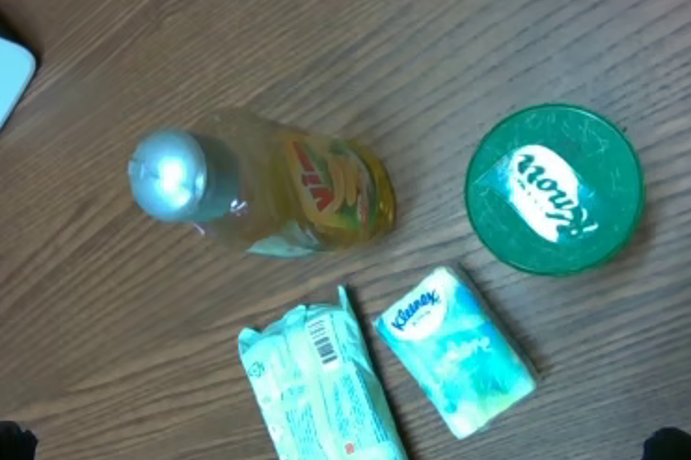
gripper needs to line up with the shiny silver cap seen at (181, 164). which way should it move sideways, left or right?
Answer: Left.
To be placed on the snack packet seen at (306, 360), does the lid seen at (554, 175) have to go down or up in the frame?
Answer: Down.
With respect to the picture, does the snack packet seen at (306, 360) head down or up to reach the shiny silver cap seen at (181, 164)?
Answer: Up.
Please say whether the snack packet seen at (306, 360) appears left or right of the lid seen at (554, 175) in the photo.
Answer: Left.
